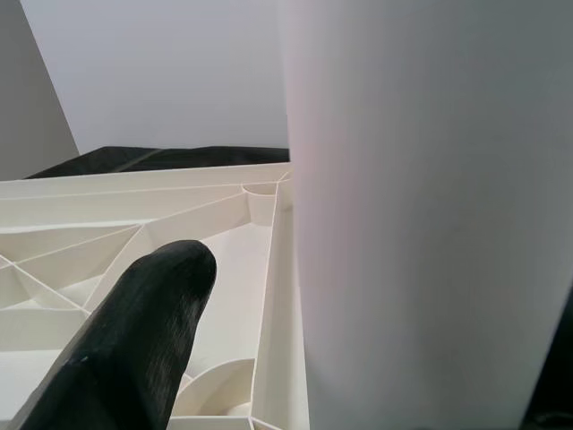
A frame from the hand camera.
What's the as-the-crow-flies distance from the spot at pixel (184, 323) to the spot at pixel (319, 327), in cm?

Around 2.9 centimeters

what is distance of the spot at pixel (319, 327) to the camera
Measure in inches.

Around 2.4 inches

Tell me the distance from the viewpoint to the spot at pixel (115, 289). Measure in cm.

Around 7.1 centimeters

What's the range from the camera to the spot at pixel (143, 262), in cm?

Around 7.8 centimeters

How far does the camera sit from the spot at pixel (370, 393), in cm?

Around 6.3 centimeters

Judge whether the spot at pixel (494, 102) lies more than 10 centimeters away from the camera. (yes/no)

No

